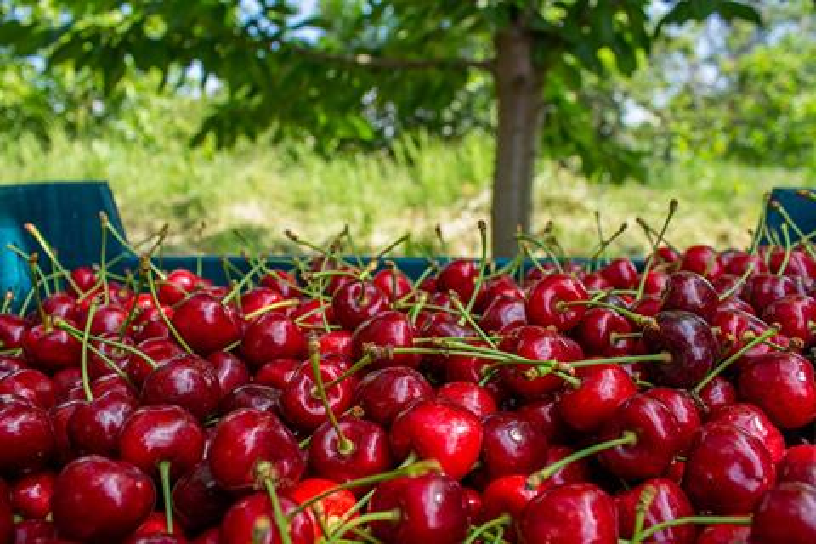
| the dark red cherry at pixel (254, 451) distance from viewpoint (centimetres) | 32 |
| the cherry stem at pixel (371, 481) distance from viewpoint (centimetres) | 31 |
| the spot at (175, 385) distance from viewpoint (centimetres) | 35 |
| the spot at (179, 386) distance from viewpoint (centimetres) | 35 |
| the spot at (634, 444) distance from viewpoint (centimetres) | 33 |
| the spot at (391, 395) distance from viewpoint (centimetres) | 35 |
